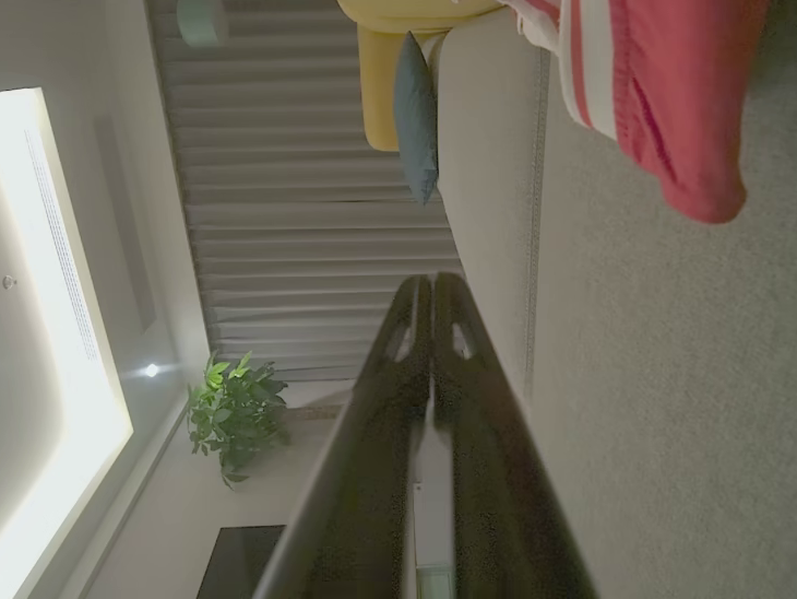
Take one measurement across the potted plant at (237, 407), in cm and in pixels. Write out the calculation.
Physical size ≈ 76.9 cm
Opposite edges: (236, 362), (239, 481)
Size in the image = √((239 - 236)² + (481 - 362)²) = 119 px
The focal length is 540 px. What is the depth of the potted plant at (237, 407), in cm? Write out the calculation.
Distance = focal length × physical size / size in the image = 540 × 76.9 / 119 = 349.0 cm
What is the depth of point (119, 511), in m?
3.20
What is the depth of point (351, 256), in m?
4.11
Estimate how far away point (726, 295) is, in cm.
18.4
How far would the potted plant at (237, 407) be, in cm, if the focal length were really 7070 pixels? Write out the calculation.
Distance = focal length × physical size / size in the image = 7070 × 76.9 / 119 = 4568.8 cm
